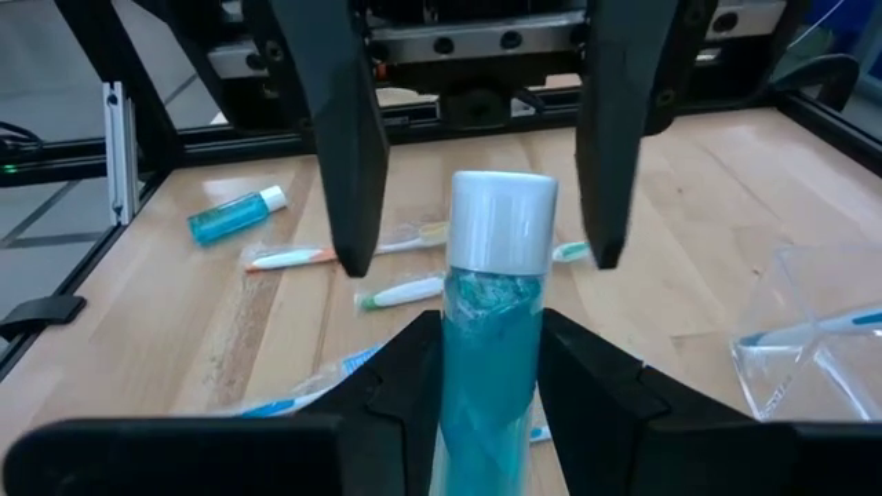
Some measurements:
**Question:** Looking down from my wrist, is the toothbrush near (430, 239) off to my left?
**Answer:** Yes.

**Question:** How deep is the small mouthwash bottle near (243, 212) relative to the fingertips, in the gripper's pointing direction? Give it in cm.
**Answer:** Around 31.1 cm forward.

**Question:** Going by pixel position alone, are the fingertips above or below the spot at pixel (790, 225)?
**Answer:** The fingertips appear below the spot at pixel (790, 225) in the frame.

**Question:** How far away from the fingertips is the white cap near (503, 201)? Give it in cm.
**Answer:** 3.5 cm from the fingertips.

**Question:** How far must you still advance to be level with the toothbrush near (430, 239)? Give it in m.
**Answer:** Approx. 0.274 m.

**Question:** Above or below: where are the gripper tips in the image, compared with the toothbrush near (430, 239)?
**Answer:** The gripper tips appear below the toothbrush near (430, 239) in the image.

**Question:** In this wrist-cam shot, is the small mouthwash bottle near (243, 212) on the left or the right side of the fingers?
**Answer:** Left, I think.

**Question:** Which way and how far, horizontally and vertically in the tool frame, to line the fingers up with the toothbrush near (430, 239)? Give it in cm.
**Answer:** It's 2.3 cm left and 7.3 cm down in the gripper's frame.

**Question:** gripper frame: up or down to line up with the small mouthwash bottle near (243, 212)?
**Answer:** Go down.

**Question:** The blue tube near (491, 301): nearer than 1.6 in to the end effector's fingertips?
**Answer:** Yes.

